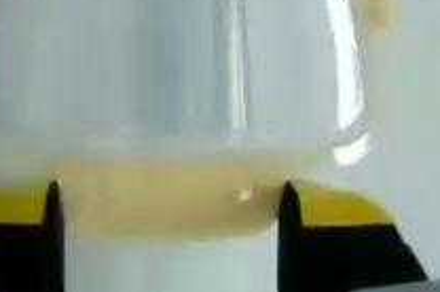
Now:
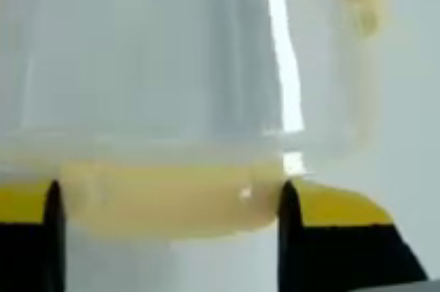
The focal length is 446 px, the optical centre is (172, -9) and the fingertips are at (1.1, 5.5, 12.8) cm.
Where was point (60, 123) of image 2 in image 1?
[58, 121]
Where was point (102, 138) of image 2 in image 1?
[101, 138]
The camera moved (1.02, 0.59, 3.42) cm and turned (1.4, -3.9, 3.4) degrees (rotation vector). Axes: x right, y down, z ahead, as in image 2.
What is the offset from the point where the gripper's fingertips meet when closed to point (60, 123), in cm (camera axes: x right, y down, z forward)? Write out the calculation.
Match in image 1: (58, 121)
Lens distortion: large, but it mostly cancels out here
Without the rotation = (58, 121) rotated by (-1.4, 3.9, -3.4) degrees = (97, 137)
Shift in x = 97 - 60 = 37 px
Pixels from centre = 97 - 172 = -75 px
Depth = (focal length * move right - pixels from centre * move ahead) / shift = (446 * 1.02 - (-75) * 3.42) / 37 = (454.92 - (-256.5)) / 37 = 711.42 / 37 = 19.2 cm
Right of the camera ~ -5.1 cm
Down from the camera ~ 6.0 cm
From the fingertips = (right, down, depth) - fingertips = (-5.1, 6.0, 19.2) - (1.1, 5.5, 12.8) = (-6.2, 0.5, 6.4) cm
If I closed now, would that point be between the fingertips? no
